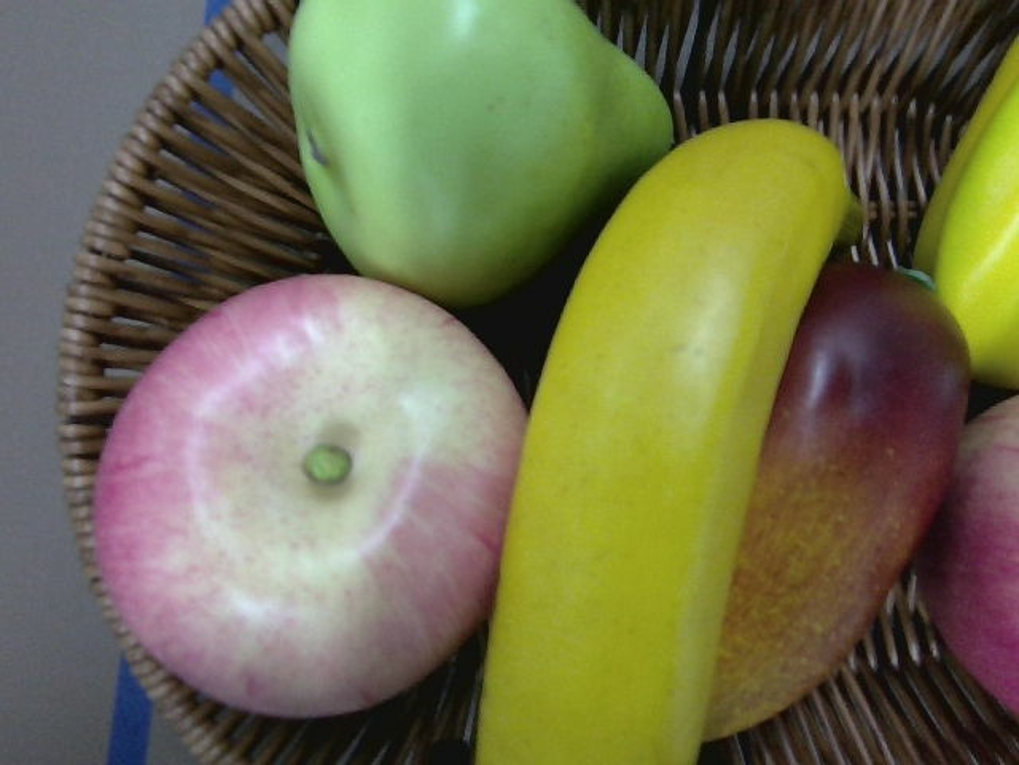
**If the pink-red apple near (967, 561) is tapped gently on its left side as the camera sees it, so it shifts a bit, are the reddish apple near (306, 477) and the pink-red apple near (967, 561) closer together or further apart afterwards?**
Further apart

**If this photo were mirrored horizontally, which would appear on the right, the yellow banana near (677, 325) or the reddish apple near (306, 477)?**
The reddish apple

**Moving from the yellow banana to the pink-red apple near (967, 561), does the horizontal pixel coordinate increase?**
Yes

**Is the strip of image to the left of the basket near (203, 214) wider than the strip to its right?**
No

